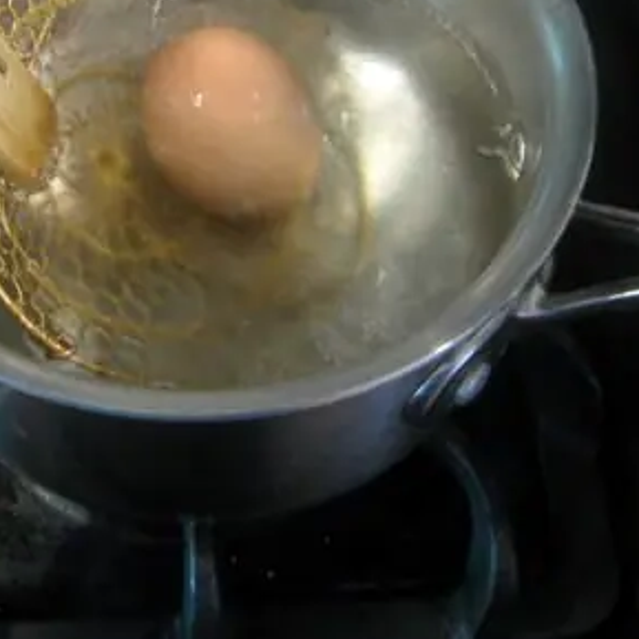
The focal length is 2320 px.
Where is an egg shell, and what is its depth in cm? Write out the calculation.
Location: (231, 124)
Opposite edges: (171, 43), (290, 211)
Size in the image = sqrt((290 - 171)^2 + (211 - 43)^2) = 206 px
True size ≈ 5.1 cm
Depth = focal length * true size / size in the image = 2320 * 5.1 / 206 = 57.4 cm
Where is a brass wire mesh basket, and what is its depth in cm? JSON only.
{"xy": [100, 182], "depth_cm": 60.0}
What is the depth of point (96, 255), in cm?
58.8
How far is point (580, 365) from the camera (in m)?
0.575
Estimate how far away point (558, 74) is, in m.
0.548
